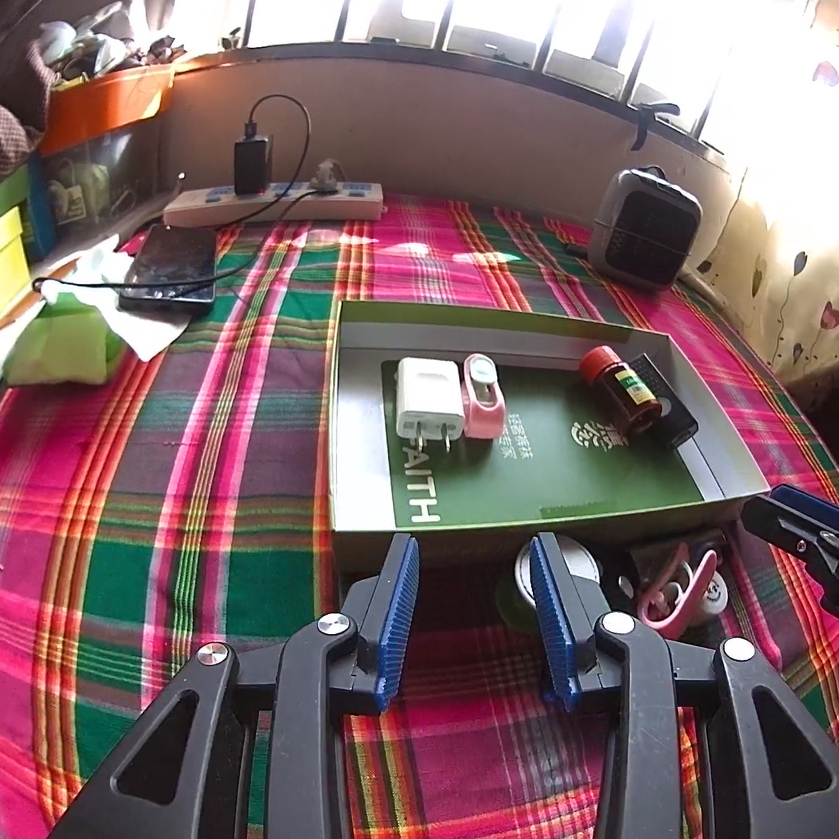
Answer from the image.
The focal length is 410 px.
Prompt: Would the green box located at <562, 472> get closer to the centre if the camera's view shifted right?
Response: yes

Prompt: If the robot was trying to centre the green box located at <562, 472>, did its aim overshoot to the right?
Response: no

